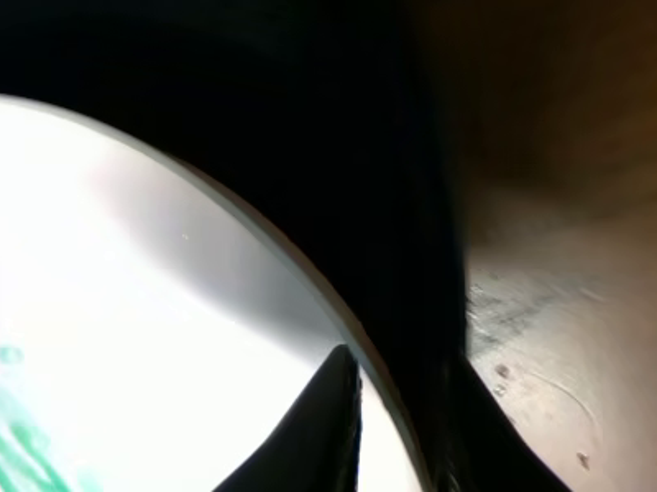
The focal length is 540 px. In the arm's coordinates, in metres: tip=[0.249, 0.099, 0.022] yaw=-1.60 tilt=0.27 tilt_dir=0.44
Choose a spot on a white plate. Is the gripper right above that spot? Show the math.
White plate: pixel (63, 279)
Spot straight below the gripper: (405, 312)
Gap right in the picture ≈ -0.090 m
Gap up in the picture ≈ 0.003 m
Picture right, in the arm's axes = (cos(yaw), sin(yaw)) = (cos(-1.60), sin(-1.60)) = (-0.029, -1.000)
Picture up, in the arm's axes = (-sin(yaw), cos(yaw)) = (1.000, -0.029)
Move = gap right * picture right + gap up * picture up = -0.090 * (-0.029, -1.000) + 0.003 * (1.000, -0.029) = (0.006, 0.090) m
Target = tip + move = (0.249, 0.099) + (0.006, 0.090) = (0.255, 0.189) m
Length of the move = sqrt(0.006^2 + 0.090^2) = 0.090 m
Lined up (within 0.02 m)? 0.090 >= 0.02, so no
